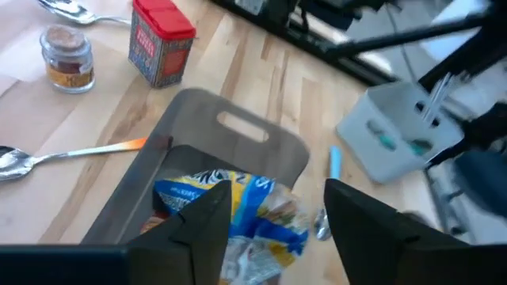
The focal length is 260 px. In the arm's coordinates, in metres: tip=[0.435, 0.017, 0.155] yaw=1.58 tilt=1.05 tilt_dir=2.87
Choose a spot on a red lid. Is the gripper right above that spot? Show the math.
Red lid: at (171, 26)
Going straight down, the gripper lands at: (188, 265)
Gap right in the picture: about -0.071 m
Gap up in the picture: about 0.212 m
Picture right, in the arm's axes = (cos(yaw), sin(yaw)) = (cos(1.58), sin(1.58)) = (-0.009, 1.000)
Picture up, in the arm's axes = (-sin(yaw), cos(yaw)) = (-1.000, -0.009)
Move = gap right * picture right + gap up * picture up = -0.071 * (-0.009, 1.000) + 0.212 * (-1.000, -0.009) = (-0.211, -0.073) m
New position = tip + move = (0.435, 0.017) + (-0.211, -0.073) = (0.224, -0.056) m
Length of the move = sqrt((-0.211)^2 + (-0.073)^2) = 0.223 m
Lined up (within 0.02 m)? 0.223 >= 0.02, so no
